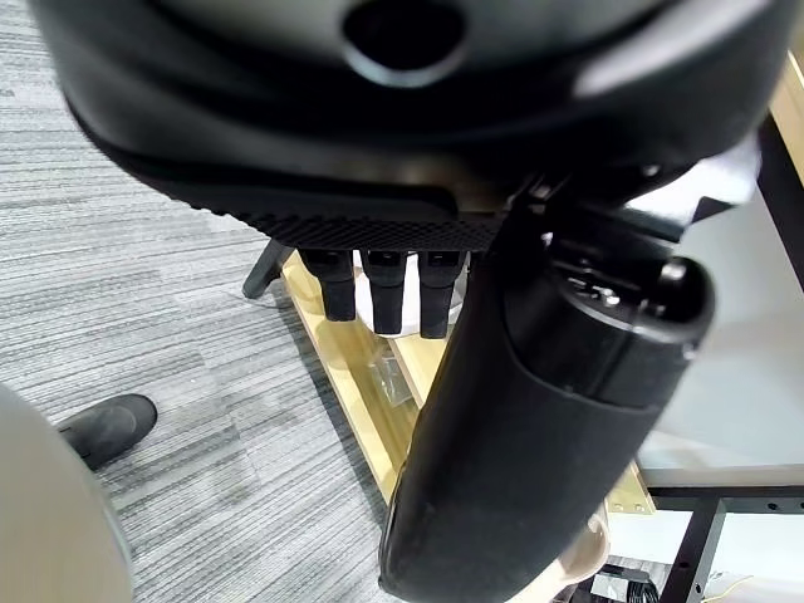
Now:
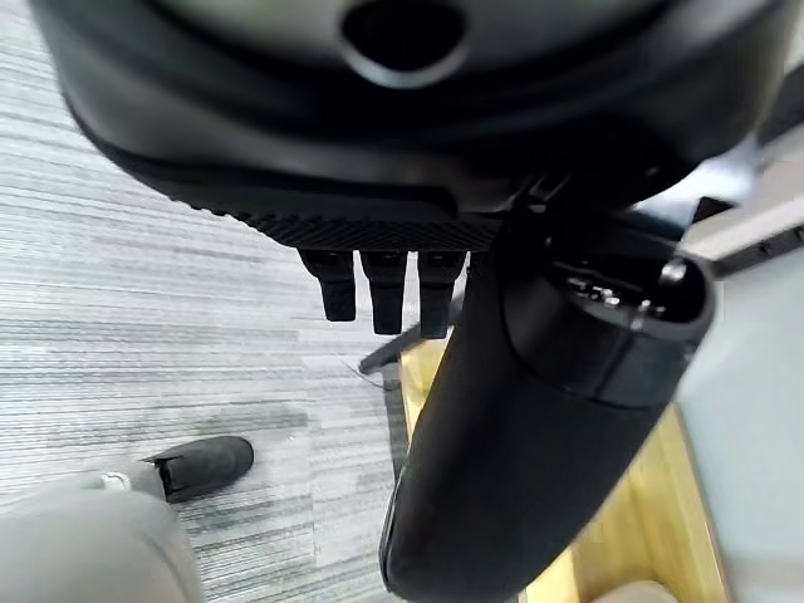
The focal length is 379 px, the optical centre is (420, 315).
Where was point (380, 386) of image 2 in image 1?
[273, 307]
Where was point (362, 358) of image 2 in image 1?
[243, 283]
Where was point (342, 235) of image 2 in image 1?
on the gripper
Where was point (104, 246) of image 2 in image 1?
out of view
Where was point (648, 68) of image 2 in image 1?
on the gripper
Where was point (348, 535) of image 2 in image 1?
[285, 448]
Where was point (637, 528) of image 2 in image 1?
hidden
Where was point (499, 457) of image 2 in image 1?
on the gripper
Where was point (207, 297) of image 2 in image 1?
[31, 258]
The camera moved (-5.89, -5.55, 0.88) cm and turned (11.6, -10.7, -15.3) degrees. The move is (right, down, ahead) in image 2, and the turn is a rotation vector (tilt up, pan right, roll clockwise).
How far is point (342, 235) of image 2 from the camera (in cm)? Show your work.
Match in image 1: it moves with the camera, so can't triangulate
Estimated depth ≈ 8.3 cm
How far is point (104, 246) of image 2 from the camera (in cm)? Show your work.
Match in image 1: out of view, so can't triangulate
Estimated depth ≈ 53.3 cm
